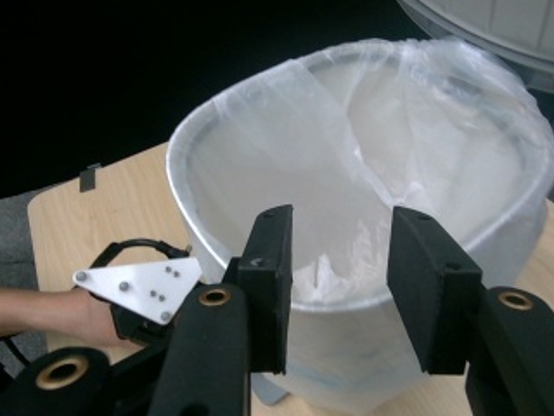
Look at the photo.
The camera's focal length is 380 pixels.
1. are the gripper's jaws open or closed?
open, with a gap between them
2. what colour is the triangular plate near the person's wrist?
the triangular plate is white.
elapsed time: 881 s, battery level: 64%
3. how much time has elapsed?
881 s have elapsed.
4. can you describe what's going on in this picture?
a pair of black gripper jaws is held in front of a whitish bin lined with a clear plastic bag, standing on a light wooden table. on the left, someone's arm reaches in with a black device and a white plate at the wrist. the background is mostly black, with part of a pale rounded object in the top right corner.
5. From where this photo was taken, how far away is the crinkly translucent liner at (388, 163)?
32.3 centimetres
